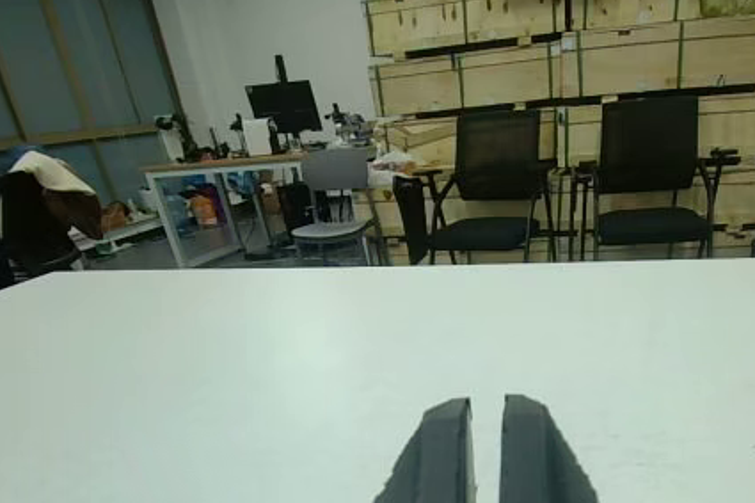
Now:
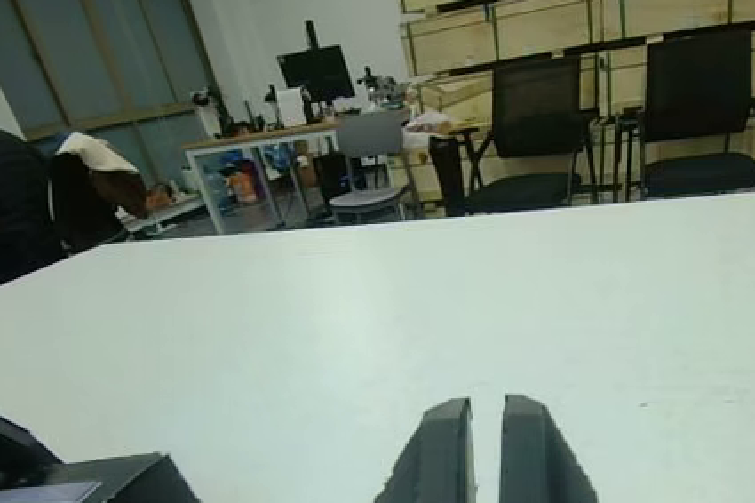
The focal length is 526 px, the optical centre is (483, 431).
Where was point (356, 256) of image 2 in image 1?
[311, 300]
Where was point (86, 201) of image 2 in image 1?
[38, 220]
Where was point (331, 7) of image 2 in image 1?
[302, 45]
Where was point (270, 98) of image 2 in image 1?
[236, 127]
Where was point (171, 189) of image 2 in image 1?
[128, 208]
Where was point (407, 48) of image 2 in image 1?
[375, 90]
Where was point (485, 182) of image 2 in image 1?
[448, 221]
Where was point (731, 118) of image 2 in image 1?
[678, 175]
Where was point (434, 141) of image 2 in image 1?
[398, 180]
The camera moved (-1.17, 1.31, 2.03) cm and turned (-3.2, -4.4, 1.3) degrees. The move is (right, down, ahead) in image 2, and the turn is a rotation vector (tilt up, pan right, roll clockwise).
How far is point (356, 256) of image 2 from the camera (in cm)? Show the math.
In image 1: (311, 300)
Lens distortion: small
Corrected for the turn = (311, 300) rotated by (3.2, 4.4, -1.3) degrees = (349, 275)
Shift in y = 275 − 256 = 19 px
Pixels from centre = 275 − 431 = -156 px
Depth = (focal length × move down − pixels from centre × move ahead) / shift = (526 × 1.31 − (-156) × 2.03) / 19 = (689.06 − (-316.68)) / 19 = 1005.74 / 19 = 52.9 cm
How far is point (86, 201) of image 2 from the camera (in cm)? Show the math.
In image 1: (38, 220)
Lens distortion: small
Corrected for the turn = (38, 220) rotated by (3.2, 4.4, -1.3) degrees = (89, 208)
Shift in y = 208 − 201 = 7 px, too small to triangulate
Depth by eye ≈ 190.7 cm
